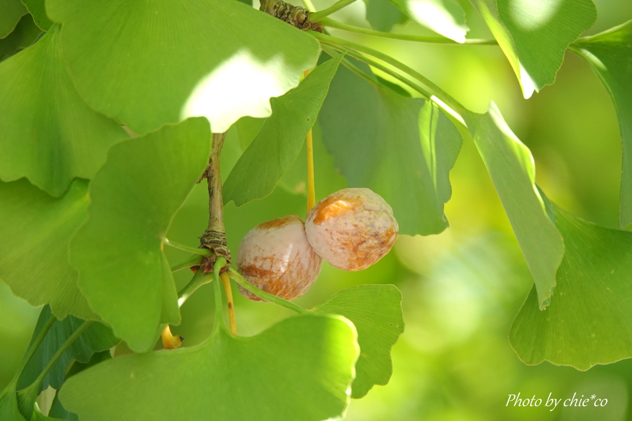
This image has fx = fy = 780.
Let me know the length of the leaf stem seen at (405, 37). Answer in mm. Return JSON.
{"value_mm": 58}

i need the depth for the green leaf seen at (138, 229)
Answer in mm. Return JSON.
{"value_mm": 179}

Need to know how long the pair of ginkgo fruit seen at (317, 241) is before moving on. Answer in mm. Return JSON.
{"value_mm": 46}

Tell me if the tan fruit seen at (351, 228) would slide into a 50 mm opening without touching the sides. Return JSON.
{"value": true}

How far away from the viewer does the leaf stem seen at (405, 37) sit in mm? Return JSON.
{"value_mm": 241}

